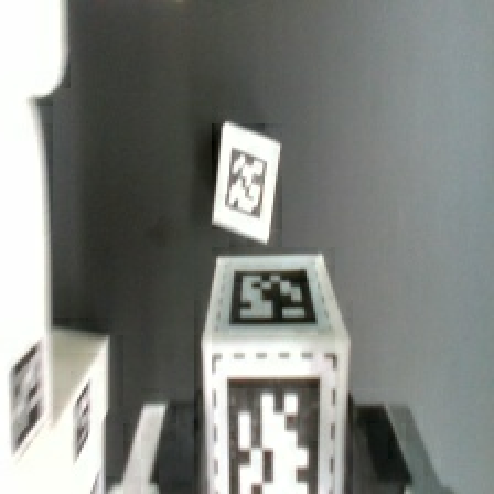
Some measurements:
<question>Do you know how wide the centred cube at [248, 168] is?</question>
<answer>1.3 inches wide.</answer>
<question>Say the depth of the centred cube at [248, 168].</question>
<answer>It's 7.4 inches away.</answer>
